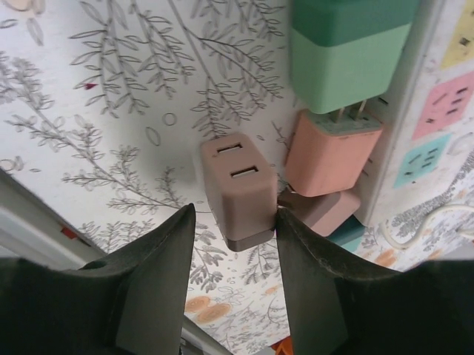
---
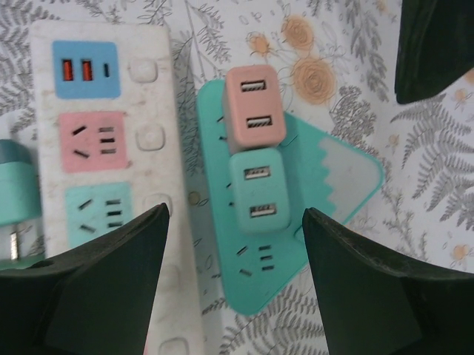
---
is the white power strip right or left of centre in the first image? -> right
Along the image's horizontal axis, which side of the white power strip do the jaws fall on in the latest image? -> right
